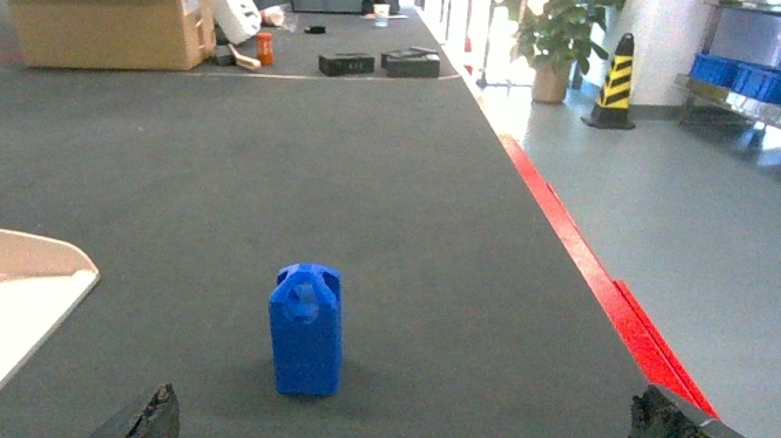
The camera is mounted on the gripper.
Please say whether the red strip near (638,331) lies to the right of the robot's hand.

Yes

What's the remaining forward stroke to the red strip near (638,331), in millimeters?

Around 311 mm forward.

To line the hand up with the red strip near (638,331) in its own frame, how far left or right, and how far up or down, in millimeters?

Go 239 mm right and 207 mm down.

